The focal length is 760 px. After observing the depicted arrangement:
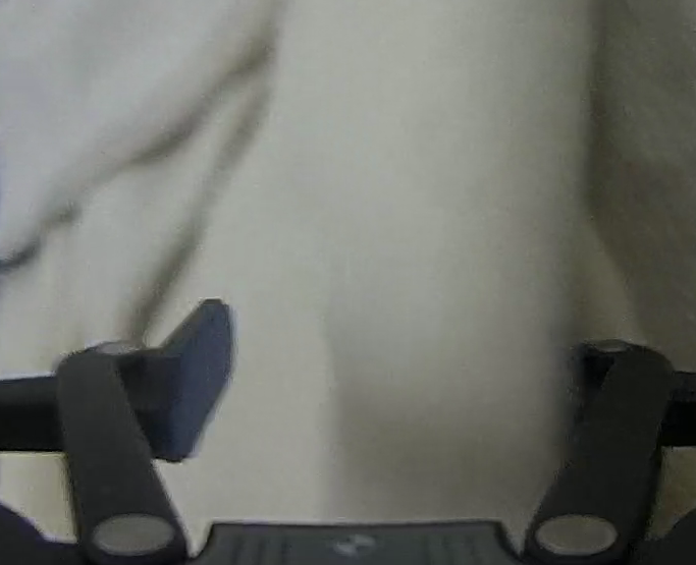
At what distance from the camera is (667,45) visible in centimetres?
15.7

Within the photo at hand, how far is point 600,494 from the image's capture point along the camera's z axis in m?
0.067

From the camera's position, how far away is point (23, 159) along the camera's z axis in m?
0.384

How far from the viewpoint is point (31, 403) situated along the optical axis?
8.6 cm

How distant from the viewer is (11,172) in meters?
0.396

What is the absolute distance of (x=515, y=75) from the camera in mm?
137

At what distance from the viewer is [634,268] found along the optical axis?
15.8 centimetres

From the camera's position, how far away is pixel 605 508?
65mm

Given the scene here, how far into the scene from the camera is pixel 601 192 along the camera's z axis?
0.550 feet
